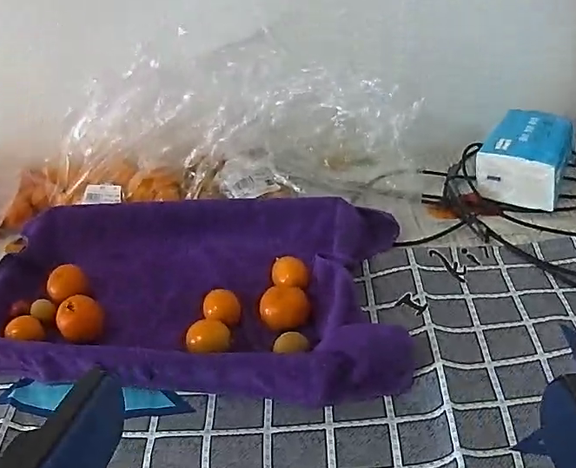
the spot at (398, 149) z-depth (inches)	23
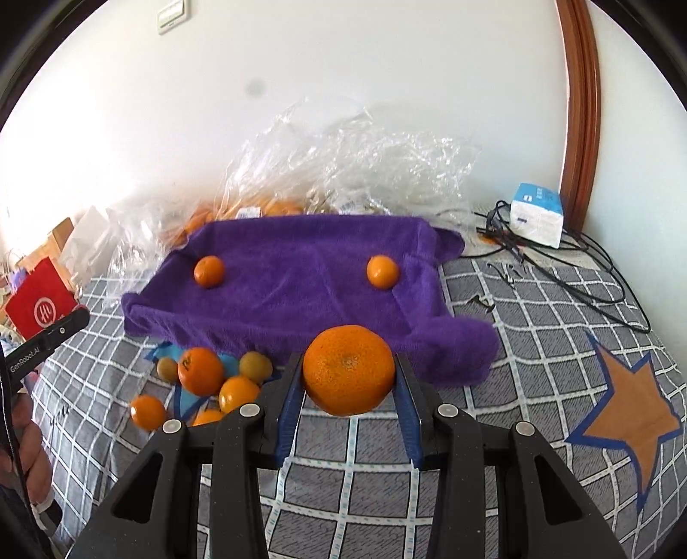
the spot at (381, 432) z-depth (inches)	6
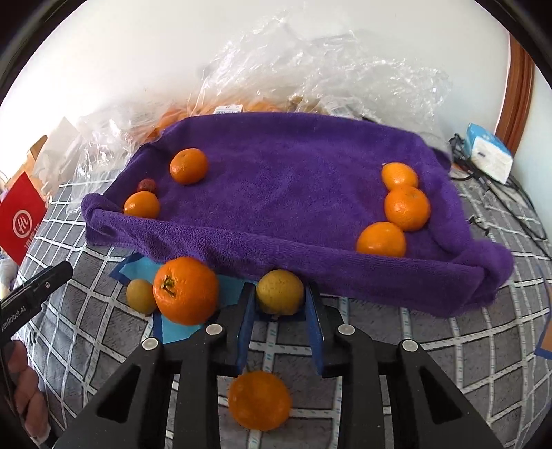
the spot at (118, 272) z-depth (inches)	6
